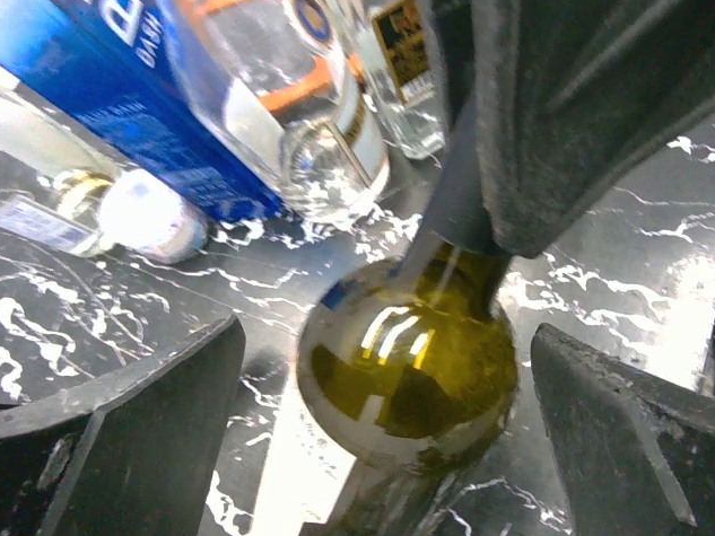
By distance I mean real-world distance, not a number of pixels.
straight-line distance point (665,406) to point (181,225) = 35.1 cm
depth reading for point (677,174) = 29.7 cm
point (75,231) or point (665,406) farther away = point (75,231)
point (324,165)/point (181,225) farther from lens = point (181,225)
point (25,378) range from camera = 41.6 cm
